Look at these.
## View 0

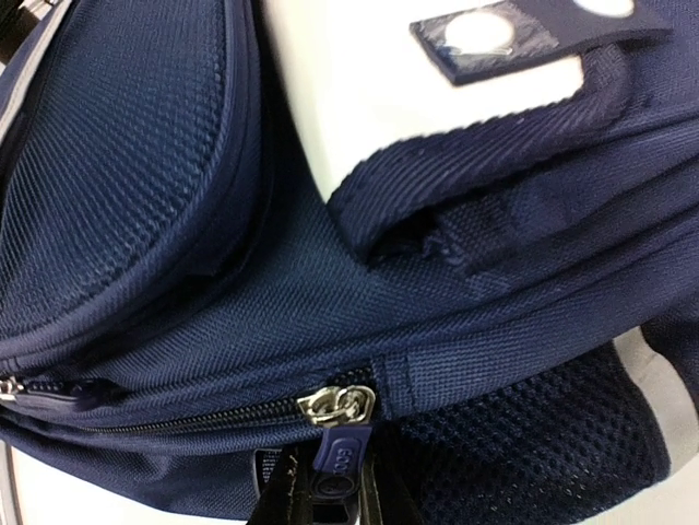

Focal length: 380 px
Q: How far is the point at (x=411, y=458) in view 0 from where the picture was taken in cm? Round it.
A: 8
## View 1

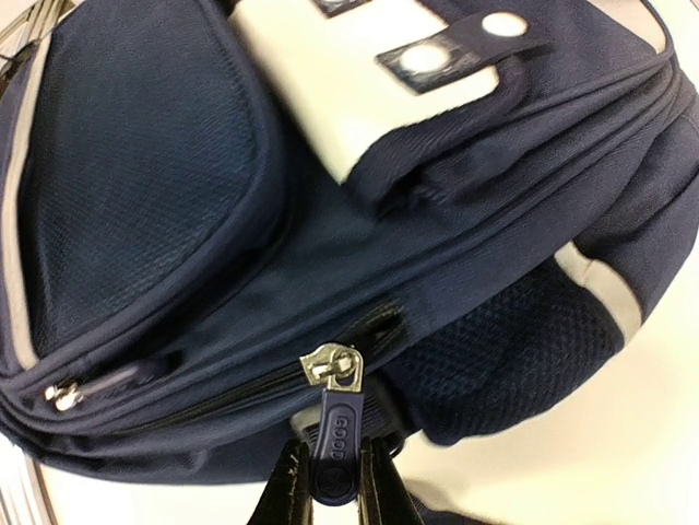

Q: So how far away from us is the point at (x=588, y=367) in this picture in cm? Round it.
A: 10
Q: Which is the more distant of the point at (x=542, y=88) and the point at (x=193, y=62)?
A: point at (x=193, y=62)
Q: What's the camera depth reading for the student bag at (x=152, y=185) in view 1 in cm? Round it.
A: 10
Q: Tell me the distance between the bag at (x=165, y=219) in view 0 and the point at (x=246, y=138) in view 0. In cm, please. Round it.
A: 2
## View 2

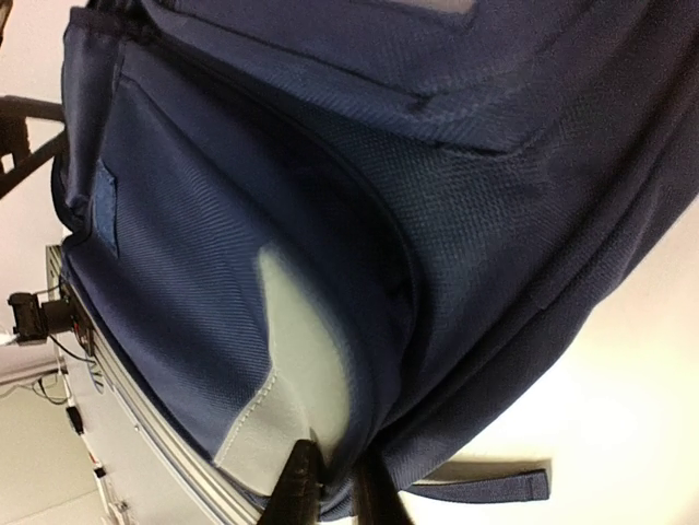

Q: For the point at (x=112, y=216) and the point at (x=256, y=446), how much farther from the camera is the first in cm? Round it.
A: 3
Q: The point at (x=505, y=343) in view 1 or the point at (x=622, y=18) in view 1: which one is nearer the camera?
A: point at (x=505, y=343) in view 1
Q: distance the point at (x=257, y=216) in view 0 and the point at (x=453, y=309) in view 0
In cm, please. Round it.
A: 4
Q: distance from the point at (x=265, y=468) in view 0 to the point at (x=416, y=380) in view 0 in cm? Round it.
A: 4
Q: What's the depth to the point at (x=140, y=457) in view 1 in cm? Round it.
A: 11
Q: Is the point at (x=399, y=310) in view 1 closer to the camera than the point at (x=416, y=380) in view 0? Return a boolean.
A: false
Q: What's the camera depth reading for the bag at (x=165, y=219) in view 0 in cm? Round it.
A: 6
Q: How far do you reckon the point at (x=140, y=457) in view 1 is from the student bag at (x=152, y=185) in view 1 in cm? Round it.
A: 10
